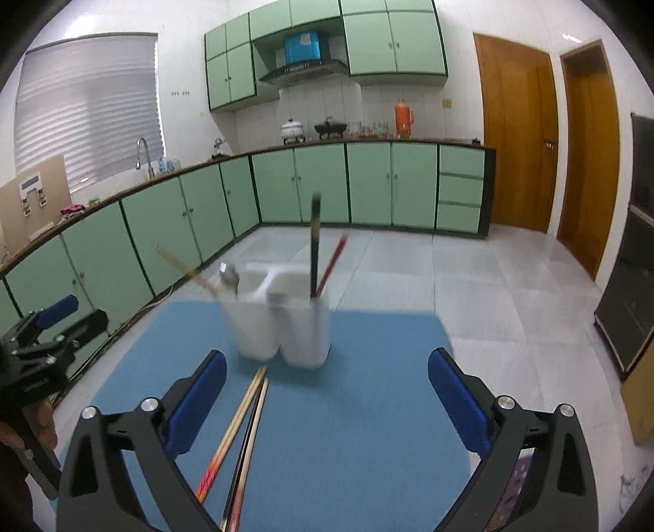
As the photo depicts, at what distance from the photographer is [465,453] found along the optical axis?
0.656ft

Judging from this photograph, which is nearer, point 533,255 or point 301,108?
point 533,255

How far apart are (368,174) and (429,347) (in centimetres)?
182.3

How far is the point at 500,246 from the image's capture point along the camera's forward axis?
1.72 meters

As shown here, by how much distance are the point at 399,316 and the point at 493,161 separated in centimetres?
181.7

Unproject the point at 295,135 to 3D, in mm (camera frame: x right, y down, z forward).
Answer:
(-298, -1363, 2112)

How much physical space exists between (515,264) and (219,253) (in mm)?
2385

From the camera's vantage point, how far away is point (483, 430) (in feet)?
0.18

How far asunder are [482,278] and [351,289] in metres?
0.84

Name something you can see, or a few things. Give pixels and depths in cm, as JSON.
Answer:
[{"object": "blue worktop", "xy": [368, 409], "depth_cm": 27.5}, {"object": "white two-compartment holder", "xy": [283, 319], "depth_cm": 29.2}, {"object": "spoon", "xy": [229, 276], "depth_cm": 33.8}]

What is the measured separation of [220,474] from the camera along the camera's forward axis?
0.20 m

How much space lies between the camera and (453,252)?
1675 mm

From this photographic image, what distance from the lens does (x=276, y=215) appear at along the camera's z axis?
7.877 feet

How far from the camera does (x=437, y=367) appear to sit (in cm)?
9.5

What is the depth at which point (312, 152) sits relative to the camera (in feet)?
6.38

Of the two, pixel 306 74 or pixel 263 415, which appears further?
pixel 306 74

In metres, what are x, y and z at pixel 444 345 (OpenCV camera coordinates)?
(0.182, 0.103, 0.349)

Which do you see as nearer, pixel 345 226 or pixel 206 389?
pixel 206 389
